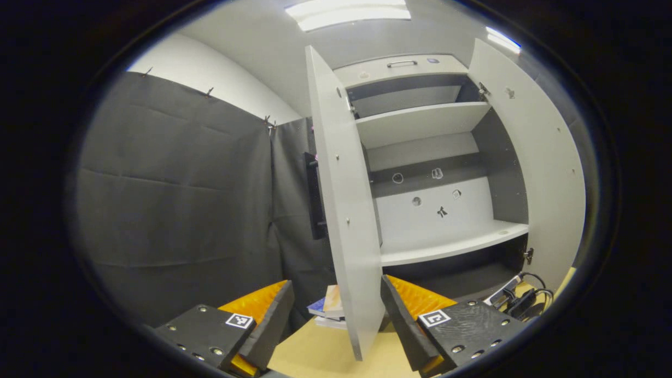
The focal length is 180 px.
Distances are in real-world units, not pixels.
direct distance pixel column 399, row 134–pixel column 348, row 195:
50.4 centimetres
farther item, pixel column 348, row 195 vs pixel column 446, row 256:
pixel column 446, row 256
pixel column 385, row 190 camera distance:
71.7 centimetres
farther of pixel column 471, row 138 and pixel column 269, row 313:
pixel column 471, row 138
